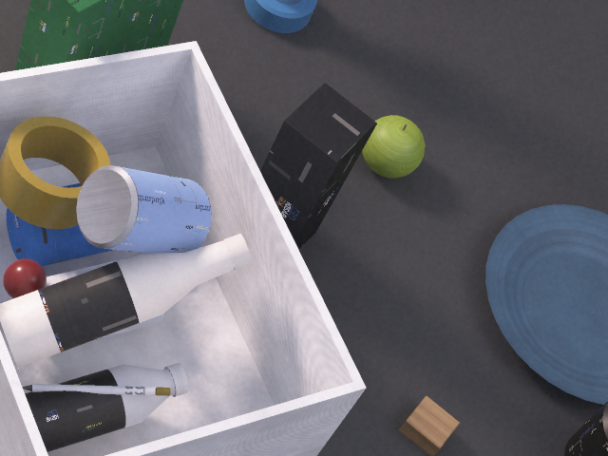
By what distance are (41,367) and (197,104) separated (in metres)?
0.302

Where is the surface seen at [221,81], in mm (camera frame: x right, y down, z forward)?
(-93, -166, 1693)

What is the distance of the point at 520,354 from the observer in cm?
157.9

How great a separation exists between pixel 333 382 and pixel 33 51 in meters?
0.459

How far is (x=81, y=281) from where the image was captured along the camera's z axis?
1338 mm

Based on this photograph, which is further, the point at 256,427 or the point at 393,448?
the point at 393,448

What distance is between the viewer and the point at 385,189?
5.507ft

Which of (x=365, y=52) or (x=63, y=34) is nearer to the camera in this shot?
(x=63, y=34)

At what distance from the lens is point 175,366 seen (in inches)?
55.41

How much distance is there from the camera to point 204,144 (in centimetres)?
149.9

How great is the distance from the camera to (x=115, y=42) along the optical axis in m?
1.520

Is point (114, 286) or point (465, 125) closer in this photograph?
point (114, 286)

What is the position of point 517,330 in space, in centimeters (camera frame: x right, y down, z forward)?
(23.0, 11.0, 160.9)

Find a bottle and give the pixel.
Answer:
(100,410)

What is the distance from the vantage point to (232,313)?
1.526 m

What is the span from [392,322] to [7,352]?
0.483 m

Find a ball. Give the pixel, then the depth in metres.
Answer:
(24, 277), 1.369 metres

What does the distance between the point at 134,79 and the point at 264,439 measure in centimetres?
39.2

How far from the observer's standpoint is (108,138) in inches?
61.30
